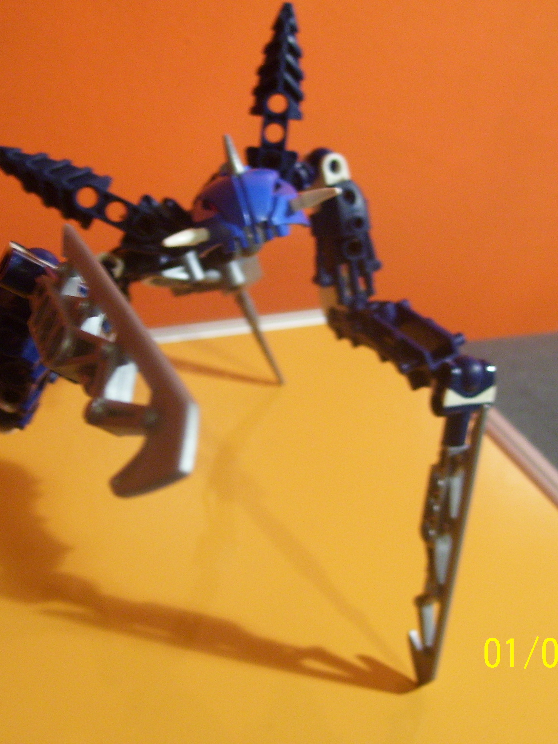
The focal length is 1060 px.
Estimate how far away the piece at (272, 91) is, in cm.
28.6
